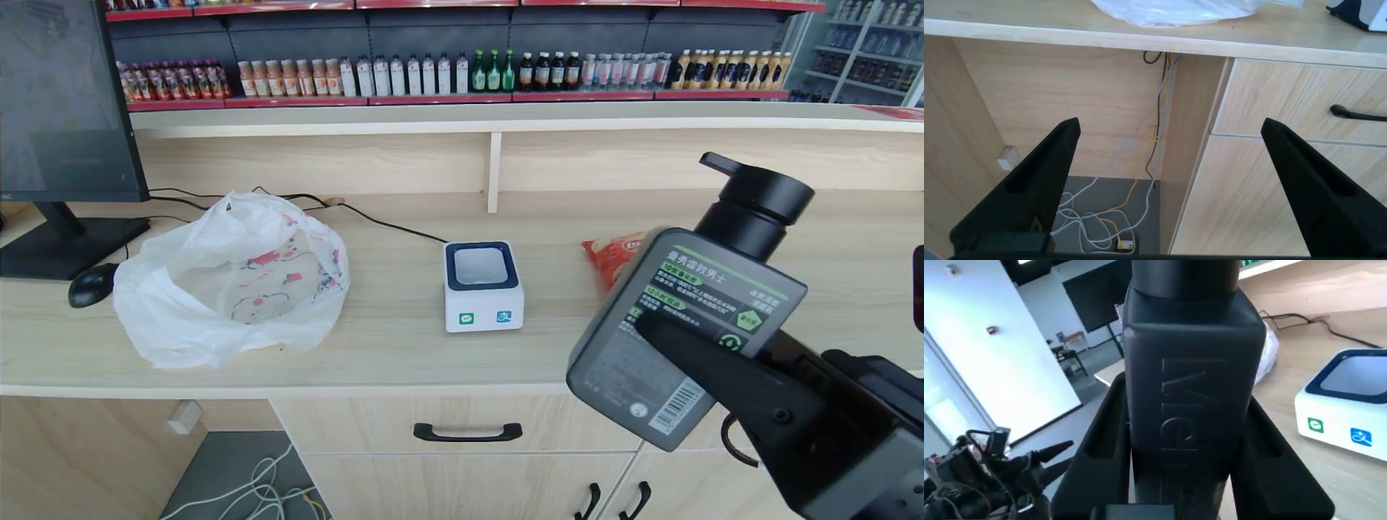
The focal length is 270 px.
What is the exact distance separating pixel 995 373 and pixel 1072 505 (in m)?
3.628

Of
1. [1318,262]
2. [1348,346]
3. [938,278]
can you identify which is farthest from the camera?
[938,278]

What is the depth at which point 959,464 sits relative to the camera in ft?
1.377

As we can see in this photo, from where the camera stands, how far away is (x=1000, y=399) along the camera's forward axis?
3226 mm

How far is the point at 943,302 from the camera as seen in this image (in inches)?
112.53

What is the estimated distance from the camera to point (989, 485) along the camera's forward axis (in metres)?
0.436

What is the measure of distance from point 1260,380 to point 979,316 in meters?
3.426

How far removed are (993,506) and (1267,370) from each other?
532 millimetres

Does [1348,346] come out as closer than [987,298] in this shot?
Yes

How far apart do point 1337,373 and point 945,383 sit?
3665 millimetres

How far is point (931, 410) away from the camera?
290.2cm

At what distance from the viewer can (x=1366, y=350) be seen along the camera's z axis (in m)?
0.310

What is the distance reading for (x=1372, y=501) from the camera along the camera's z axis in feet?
0.721

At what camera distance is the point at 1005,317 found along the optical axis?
121.99 inches

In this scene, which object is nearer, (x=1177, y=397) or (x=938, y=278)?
(x=1177, y=397)

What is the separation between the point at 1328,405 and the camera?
27.6 cm

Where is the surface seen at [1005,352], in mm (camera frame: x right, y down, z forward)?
(-1788, -449, 3162)

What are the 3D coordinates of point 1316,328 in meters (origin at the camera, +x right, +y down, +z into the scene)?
(0.378, -0.146, 0.616)

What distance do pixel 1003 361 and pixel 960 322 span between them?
593mm

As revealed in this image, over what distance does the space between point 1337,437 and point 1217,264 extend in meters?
0.294

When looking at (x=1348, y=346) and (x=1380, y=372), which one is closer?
(x=1380, y=372)

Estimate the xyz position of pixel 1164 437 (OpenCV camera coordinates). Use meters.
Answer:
(0.003, 0.015, 0.082)

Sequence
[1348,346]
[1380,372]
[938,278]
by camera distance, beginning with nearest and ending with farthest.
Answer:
[1380,372] → [1348,346] → [938,278]
